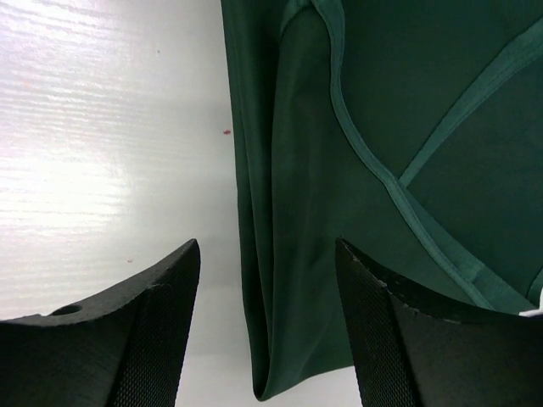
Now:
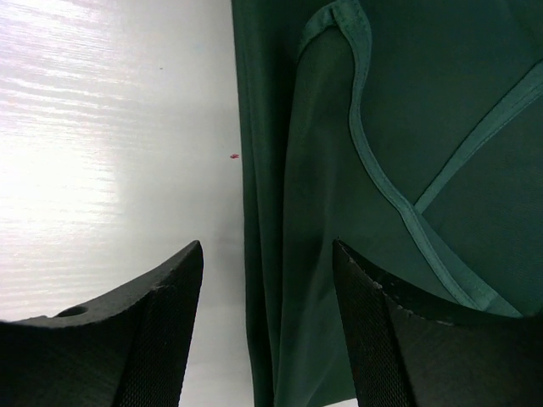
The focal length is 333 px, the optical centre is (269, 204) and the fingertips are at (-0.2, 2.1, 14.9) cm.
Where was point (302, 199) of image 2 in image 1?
[289, 170]
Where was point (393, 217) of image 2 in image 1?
[378, 190]
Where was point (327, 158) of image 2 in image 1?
[312, 131]
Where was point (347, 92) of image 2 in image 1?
[326, 67]
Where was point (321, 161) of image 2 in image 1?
[305, 133]
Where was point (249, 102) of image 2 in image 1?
[238, 83]
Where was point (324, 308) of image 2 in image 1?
[315, 277]
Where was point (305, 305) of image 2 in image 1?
[294, 276]
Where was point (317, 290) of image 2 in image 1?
[307, 258]
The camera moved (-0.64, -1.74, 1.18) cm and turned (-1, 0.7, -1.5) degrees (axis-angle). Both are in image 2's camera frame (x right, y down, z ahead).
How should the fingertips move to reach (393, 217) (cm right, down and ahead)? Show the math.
Same point in image 1: (378, 190)
Lens distortion: small
With the camera's turn undone = (378, 190) rotated by (1, -0.7, 1.5) degrees = (374, 187)
Disparity in y = 187 - 217 = -30 px
Pixels from centre = 187 - 204 = -17 px
Depth = (focal length · move down - pixels from centre · move ahead) / disparity = (333 · (-1.74) - (-17) · 1.18) / (-30) = (-579.42 - (-20.06)) / (-30) = -559.36 / (-30) = 18.6 cm
Right of the camera = (x - centre x) · depth / focal length = (393 - 269) · 18.6 / 333 = 6.9 cm
Down from the camera = (y - centre y) · depth / focal length = (217 - 204) · 18.6 / 333 = 0.7 cm
From the fingertips = (right, down, depth) - fingertips = (6.9, 0.7, 18.6) - (-0.2, 2.1, 14.9) = (7.1, -1.4, 3.7) cm
Would the fingertips close on that exact spot? no
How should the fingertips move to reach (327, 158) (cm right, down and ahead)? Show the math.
Same point in image 1: (312, 131)
Lens distortion: small
With the camera's turn undone = (312, 131) rotated by (1, -0.7, 1.5) degrees = (310, 126)
Disparity in y = 126 - 158 = -32 px
Pixels from centre = 126 - 204 = -78 px
Depth = (focal length · move down - pixels from centre · move ahead) / disparity = (333 · (-1.74) - (-78) · 1.18) / (-32) = (-579.42 - (-92.04)) / (-32) = -487.38 / (-32) = 15.2 cm
Right of the camera = (x - centre x) · depth / focal length = (327 - 269) · 15.2 / 333 = 2.6 cm
Down from the camera = (y - centre y) · depth / focal length = (158 - 204) · 15.2 / 333 = -2.1 cm
From the fingertips = (right, down, depth) - fingertips = (2.6, -2.1, 15.2) - (-0.2, 2.1, 14.9) = (2.8, -4.2, 0.3) cm
Would the fingertips close on that exact spot? no
